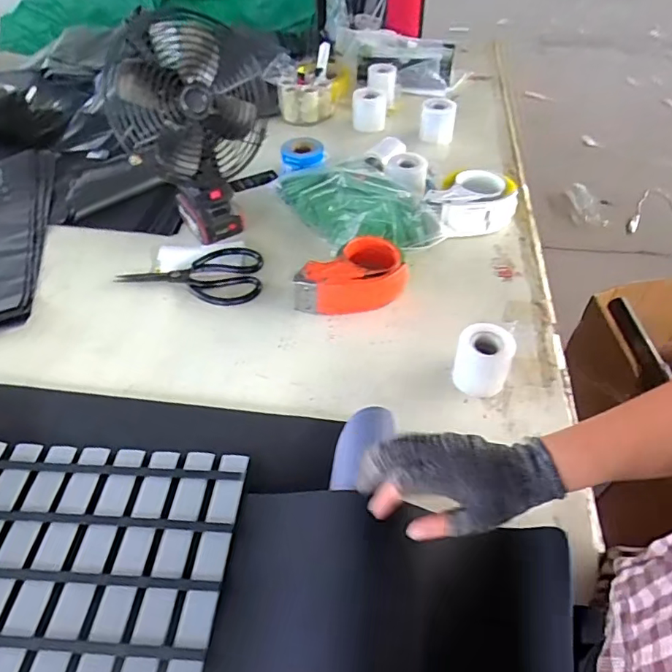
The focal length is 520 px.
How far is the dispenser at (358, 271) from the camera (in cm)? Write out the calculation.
Opposite edges: (294, 284), (408, 268)
Real span ≈ 16.6 cm
Apparent span = √((408 − 294)² + (284 − 268)²) = 115 px
Depth = focal length × real span ÷ apparent span = 520 × 16.6 ÷ 115 = 75.1 cm
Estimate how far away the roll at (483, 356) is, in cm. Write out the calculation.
Opposite edges: (483, 322), (483, 398)
Real span ≈ 9.2 cm
Apparent span = 398 − 322 = 76 px
Depth = focal length × real span ÷ apparent span = 520 × 9.2 ÷ 76 = 62.9 cm
